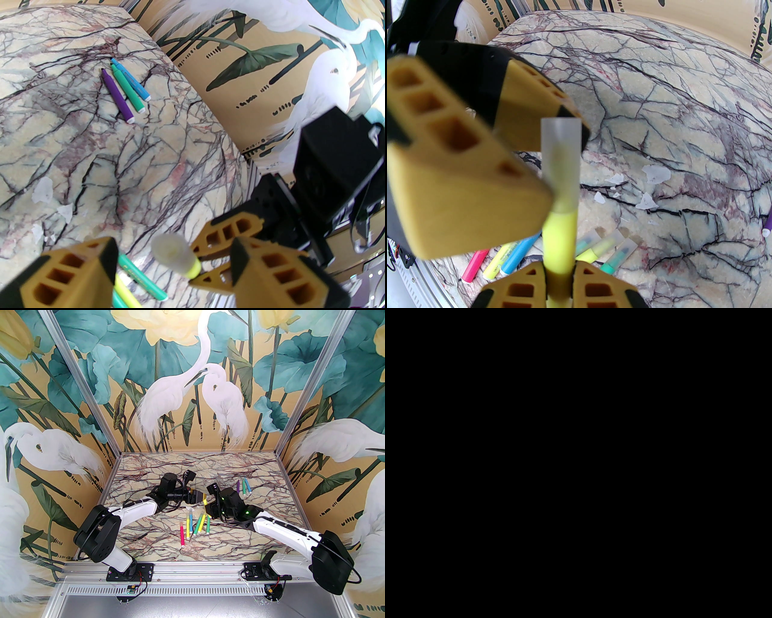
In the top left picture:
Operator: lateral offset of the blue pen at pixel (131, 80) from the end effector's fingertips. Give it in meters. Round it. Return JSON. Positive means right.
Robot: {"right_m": -0.07}
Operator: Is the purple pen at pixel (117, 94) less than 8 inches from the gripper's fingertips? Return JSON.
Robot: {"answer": false}
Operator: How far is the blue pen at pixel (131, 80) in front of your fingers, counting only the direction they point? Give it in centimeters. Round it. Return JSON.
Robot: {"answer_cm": 33}
